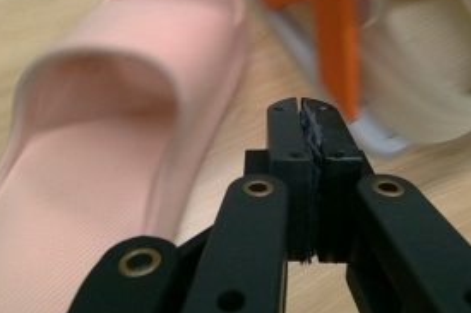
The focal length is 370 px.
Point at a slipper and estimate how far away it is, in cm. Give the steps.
Position in the image: (124, 94)
Edges: (13, 125), (186, 195)
Size in the image = sqrt((186 - 13)^2 + (195 - 125)^2) = 187 px
Actual size ≈ 11.0 cm
Depth = focal length * actual size / size in the image = 370 * 11.0 / 187 = 21.8 cm
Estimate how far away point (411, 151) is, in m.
0.260
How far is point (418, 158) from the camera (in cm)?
25.9
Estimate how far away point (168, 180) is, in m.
0.221
